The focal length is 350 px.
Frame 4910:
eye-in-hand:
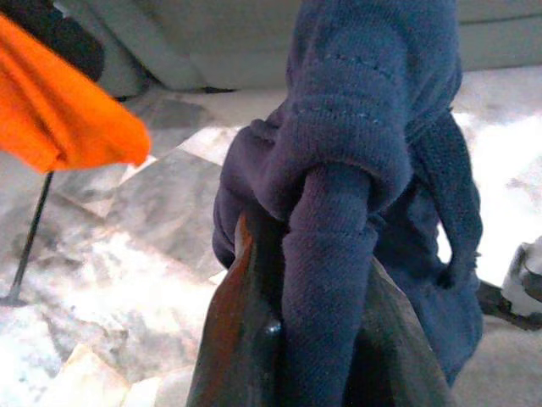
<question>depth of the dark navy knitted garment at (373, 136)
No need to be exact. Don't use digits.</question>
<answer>Six centimetres</answer>
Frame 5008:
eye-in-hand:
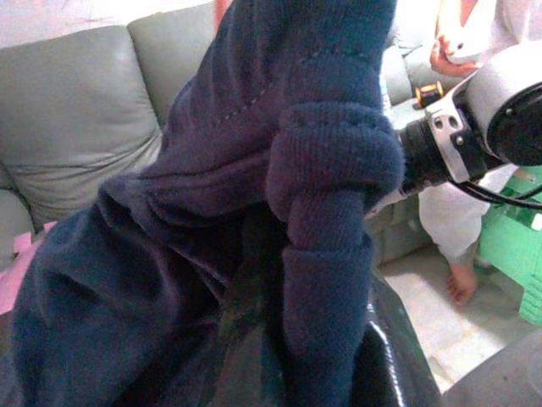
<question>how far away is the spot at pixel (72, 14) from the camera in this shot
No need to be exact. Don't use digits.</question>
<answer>One hundred three centimetres</answer>
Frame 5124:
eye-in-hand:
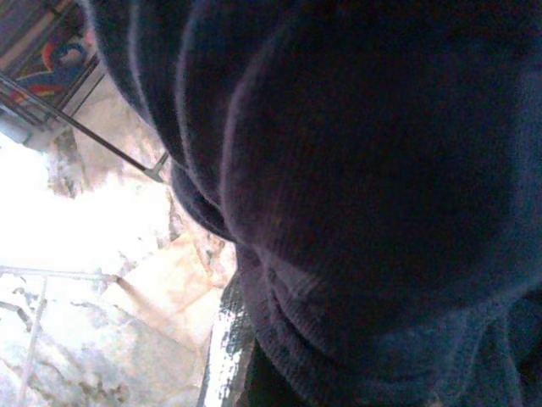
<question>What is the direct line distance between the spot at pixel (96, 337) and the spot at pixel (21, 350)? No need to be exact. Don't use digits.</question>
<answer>Twenty-six centimetres</answer>
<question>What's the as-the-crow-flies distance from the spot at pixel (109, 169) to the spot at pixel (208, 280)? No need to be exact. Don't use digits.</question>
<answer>Fifty-nine centimetres</answer>
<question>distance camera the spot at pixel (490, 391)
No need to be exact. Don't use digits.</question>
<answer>Seven centimetres</answer>
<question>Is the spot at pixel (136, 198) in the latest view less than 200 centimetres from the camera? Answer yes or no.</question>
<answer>Yes</answer>
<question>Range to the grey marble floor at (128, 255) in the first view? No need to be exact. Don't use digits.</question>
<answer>Ninety centimetres</answer>
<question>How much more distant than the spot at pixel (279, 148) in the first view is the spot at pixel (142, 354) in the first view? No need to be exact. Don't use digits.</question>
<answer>Seventy-three centimetres</answer>
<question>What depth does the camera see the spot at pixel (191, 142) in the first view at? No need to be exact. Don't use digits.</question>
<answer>One hundred two centimetres</answer>
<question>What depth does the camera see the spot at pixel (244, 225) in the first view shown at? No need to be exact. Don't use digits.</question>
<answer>Eight centimetres</answer>
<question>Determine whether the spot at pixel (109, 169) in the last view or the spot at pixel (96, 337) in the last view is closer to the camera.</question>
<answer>The spot at pixel (96, 337) in the last view</answer>
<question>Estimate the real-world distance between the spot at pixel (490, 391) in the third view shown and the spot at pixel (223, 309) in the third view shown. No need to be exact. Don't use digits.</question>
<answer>Six centimetres</answer>
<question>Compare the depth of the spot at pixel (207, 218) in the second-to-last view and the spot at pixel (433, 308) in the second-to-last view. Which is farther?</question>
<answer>The spot at pixel (433, 308) in the second-to-last view</answer>
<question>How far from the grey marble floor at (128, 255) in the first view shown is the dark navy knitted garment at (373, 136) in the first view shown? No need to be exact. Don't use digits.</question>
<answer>Ninety-five centimetres</answer>
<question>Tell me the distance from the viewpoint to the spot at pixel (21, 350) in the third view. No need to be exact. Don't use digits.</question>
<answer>Ninety-seven centimetres</answer>
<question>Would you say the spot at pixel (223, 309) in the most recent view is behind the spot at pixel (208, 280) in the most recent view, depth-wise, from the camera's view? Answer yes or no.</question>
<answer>No</answer>
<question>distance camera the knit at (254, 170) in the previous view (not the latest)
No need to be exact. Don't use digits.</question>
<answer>Seven centimetres</answer>
